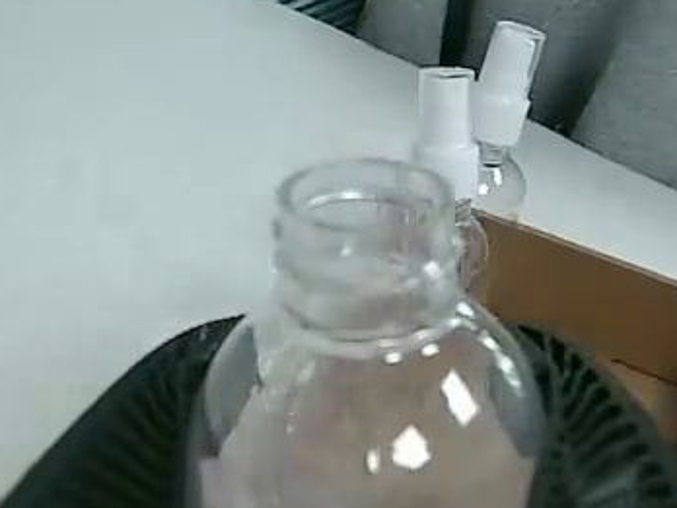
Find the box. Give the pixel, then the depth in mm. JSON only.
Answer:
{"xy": [670, 351], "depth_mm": 381}

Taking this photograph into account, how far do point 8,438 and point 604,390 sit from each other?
26.8 cm

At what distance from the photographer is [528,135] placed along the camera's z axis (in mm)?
542

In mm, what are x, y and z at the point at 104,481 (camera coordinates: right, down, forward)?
(-23, 23, 92)

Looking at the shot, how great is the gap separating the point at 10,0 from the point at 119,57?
0.09m

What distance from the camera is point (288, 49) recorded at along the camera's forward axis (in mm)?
572

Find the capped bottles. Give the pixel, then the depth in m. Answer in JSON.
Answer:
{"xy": [465, 137], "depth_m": 0.279}

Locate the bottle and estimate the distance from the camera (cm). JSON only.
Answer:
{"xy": [368, 392], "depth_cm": 10.9}

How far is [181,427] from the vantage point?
103 mm

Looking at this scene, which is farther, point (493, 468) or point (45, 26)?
point (45, 26)

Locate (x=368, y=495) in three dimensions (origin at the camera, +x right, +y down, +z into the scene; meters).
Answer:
(0.004, 0.030, 0.111)

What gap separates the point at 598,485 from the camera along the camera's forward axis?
9.2 centimetres

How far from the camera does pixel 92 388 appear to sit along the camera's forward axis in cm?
34.8

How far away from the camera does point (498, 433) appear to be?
0.368 feet

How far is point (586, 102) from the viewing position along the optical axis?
1.802 feet

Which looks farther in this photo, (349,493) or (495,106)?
(495,106)

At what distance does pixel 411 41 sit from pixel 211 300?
0.30 m

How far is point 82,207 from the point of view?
42.4 cm

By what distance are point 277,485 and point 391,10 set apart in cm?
53.7

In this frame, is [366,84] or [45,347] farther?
[366,84]
